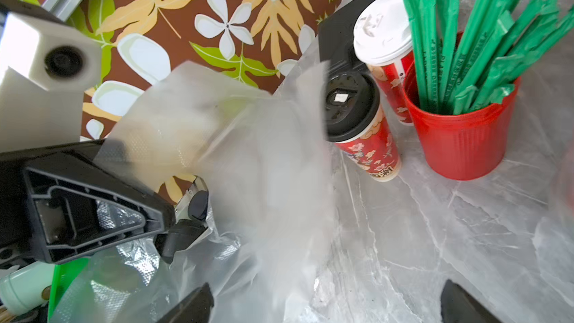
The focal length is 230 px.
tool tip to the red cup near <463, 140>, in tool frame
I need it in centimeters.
15.4 right, 0.2 up and 17.5 forward
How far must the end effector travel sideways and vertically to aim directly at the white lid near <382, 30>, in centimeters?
7.2 right and 10.4 up
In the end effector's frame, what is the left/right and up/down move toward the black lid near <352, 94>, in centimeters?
3.5 right and 4.2 up
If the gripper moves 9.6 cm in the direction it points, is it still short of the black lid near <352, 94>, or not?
yes
